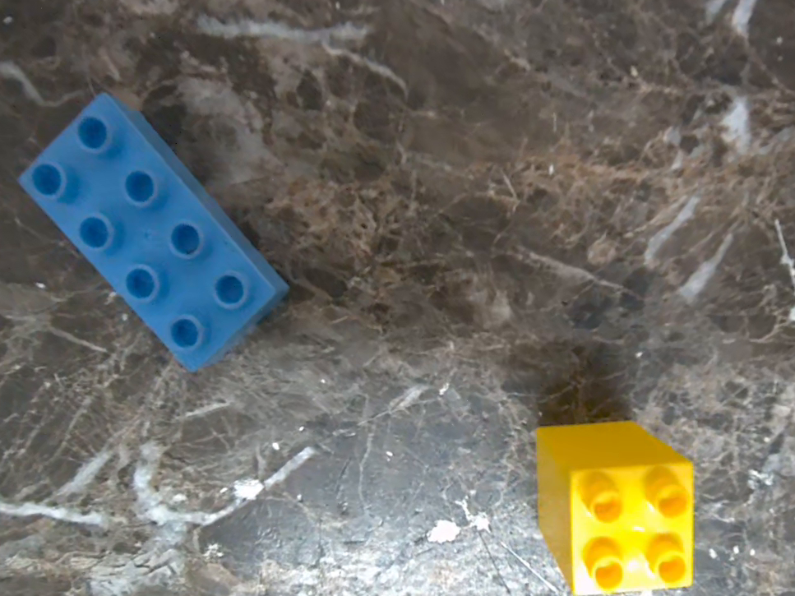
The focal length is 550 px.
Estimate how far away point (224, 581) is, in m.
0.178
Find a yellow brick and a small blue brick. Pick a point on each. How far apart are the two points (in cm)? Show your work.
Yellow brick: at (612, 479), depth: about 13.8 cm
Small blue brick: at (108, 177), depth: about 14.3 cm
Gap across the image: about 14.8 cm
Depth gap = 14.3 - 13.8 = 0.5 cm
Total distance = sqrt(gap across the image^2 + depth gap^2) = sqrt(14.8^2 + 0.5^2) = 14.8 cm
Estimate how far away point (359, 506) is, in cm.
17.7
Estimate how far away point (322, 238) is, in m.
0.165
